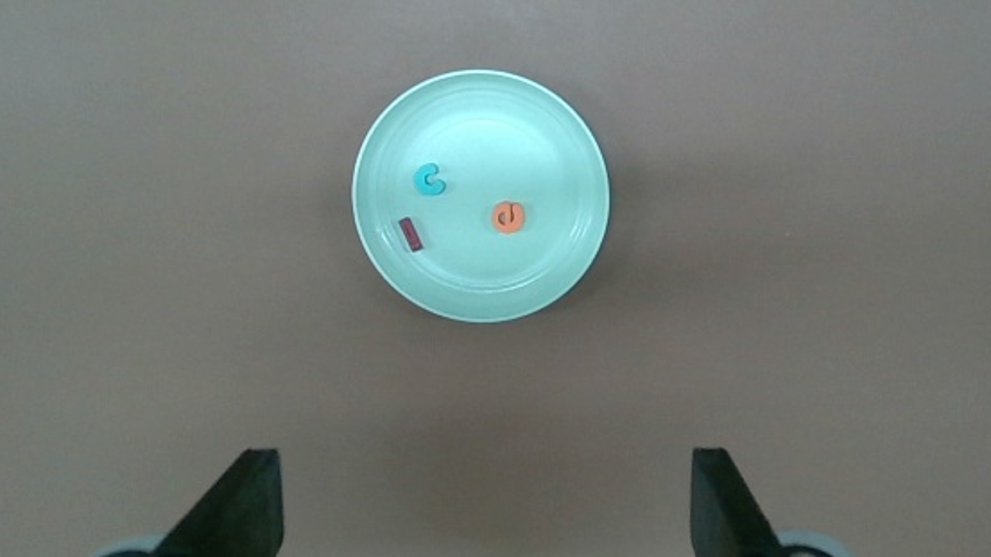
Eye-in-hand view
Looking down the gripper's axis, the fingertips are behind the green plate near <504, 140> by 0.388 meters.
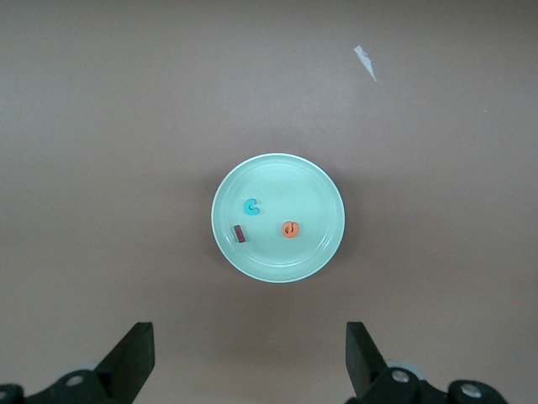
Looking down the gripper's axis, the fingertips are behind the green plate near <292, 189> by 0.332 meters.
